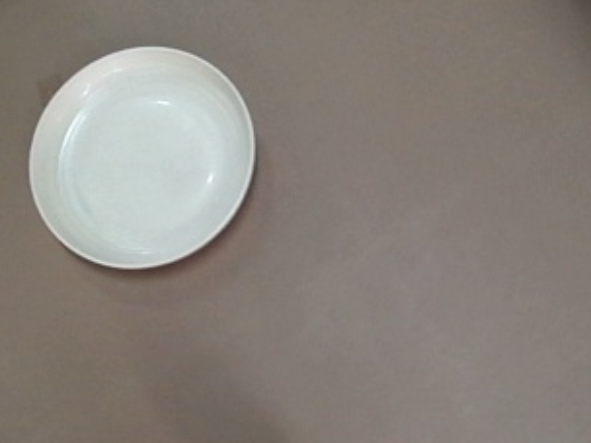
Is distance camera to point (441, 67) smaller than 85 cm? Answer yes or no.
Yes.
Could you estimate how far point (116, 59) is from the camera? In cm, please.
68.2 cm.
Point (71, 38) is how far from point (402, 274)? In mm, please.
379 mm.
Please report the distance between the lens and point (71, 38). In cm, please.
72.0 cm.
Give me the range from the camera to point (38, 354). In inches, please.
25.2 in.
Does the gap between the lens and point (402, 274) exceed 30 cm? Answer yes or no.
Yes.
